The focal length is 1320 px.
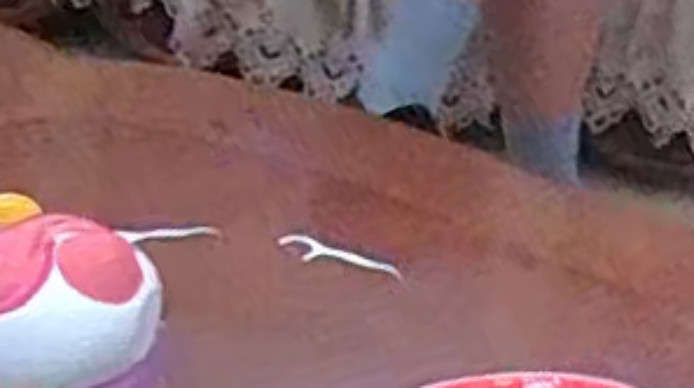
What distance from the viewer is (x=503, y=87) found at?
56.76 inches

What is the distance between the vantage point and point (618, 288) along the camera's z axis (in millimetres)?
753

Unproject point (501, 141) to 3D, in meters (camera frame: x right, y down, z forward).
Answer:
(0.173, -0.059, 1.478)

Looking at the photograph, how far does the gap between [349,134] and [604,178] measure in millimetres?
736

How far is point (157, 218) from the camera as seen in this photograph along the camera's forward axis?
767 millimetres

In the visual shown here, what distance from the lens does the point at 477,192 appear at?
825 millimetres

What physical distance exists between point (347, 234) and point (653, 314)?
18.2 centimetres

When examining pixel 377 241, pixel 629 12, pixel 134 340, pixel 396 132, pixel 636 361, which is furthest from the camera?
pixel 629 12

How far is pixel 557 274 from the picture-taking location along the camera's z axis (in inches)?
29.71

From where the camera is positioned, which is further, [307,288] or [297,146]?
[297,146]

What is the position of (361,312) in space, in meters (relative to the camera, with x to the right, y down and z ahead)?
(0.008, 0.066, 0.746)

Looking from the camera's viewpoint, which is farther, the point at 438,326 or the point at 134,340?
the point at 438,326

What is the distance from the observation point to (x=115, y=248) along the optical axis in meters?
0.610

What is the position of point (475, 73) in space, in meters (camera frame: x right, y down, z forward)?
(0.140, -0.131, 1.429)

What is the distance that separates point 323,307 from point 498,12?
71.0cm

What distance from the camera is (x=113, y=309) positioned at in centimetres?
58.3

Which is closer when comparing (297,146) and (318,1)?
(297,146)

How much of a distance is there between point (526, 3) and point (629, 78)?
193mm

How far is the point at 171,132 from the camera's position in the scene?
2.762 ft

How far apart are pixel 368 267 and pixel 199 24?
0.876 m

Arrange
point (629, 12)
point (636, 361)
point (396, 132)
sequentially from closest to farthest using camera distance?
point (636, 361), point (396, 132), point (629, 12)

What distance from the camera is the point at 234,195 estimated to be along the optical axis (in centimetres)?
79.2

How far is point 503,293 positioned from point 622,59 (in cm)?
81.3
